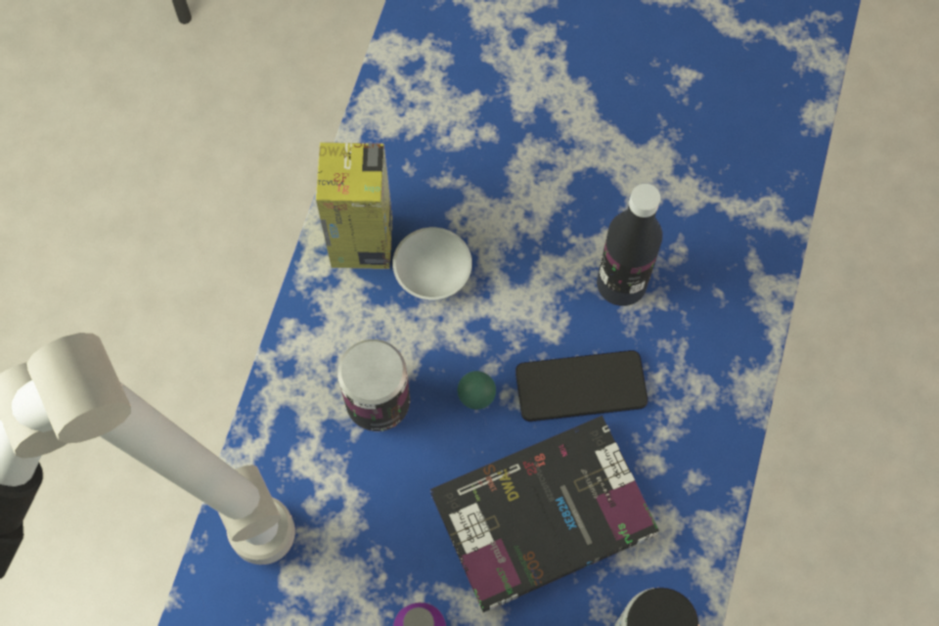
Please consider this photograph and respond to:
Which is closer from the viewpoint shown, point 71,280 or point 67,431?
point 67,431

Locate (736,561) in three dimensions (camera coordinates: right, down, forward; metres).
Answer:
(0.292, 0.273, 1.528)

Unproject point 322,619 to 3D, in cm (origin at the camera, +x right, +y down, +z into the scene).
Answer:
(-15.9, 33.1, 150.4)

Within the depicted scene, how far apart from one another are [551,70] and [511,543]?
1.986 ft

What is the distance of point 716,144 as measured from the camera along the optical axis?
67.49 inches

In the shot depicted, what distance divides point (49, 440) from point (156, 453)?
0.084m

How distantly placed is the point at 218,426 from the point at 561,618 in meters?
1.163

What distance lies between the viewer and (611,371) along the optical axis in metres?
1.598

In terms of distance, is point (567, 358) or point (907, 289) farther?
point (907, 289)

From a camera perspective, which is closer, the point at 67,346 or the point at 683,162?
the point at 67,346

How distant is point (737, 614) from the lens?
240.1 cm

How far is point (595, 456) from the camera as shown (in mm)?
1550

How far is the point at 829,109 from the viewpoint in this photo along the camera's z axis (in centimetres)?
173.2

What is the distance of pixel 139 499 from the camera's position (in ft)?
8.107

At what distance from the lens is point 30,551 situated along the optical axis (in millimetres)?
2437

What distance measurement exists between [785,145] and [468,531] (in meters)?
0.623

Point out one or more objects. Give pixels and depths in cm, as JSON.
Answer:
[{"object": "book", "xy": [543, 513], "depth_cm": 152.6}, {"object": "bowl", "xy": [432, 263], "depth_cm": 165.1}]

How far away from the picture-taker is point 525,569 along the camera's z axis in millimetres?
1504
